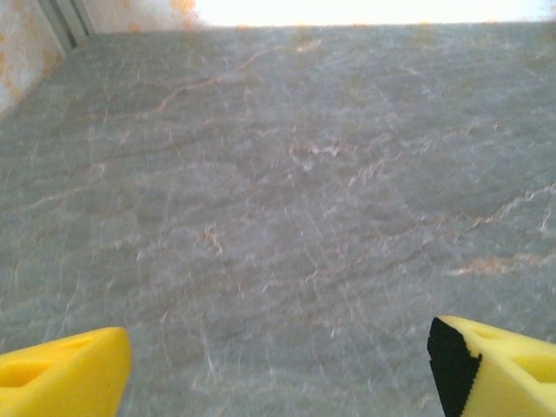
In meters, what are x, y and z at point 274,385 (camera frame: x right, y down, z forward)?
(0.001, 0.080, 0.154)

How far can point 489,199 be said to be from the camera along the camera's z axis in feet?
0.701

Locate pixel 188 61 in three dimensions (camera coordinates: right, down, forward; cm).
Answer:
(-9.1, -15.7, 36.1)

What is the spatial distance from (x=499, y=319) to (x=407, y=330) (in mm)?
46

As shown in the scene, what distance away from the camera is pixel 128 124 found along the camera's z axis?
0.960 ft

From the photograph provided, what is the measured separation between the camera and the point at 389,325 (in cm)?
16.8

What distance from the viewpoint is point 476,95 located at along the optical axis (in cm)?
28.7

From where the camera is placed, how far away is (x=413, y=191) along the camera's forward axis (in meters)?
0.222

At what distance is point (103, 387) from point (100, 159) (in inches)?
8.67

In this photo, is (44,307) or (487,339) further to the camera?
(44,307)

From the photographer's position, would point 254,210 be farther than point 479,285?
Yes

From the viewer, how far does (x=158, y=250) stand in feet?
0.675

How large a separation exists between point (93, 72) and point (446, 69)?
35.6cm

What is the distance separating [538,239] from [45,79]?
1.485 ft

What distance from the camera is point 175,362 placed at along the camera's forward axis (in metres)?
0.163

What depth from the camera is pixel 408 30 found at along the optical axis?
0.374 meters

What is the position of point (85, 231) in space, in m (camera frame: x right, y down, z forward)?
(-0.122, 0.014, 0.219)

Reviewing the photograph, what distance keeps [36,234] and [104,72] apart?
8.37 inches

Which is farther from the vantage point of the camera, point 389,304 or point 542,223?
point 542,223

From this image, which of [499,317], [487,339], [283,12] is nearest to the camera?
[487,339]

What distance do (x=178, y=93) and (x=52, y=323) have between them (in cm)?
22.2

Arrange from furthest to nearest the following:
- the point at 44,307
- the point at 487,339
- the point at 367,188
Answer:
1. the point at 367,188
2. the point at 44,307
3. the point at 487,339

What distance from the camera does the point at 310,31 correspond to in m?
0.387
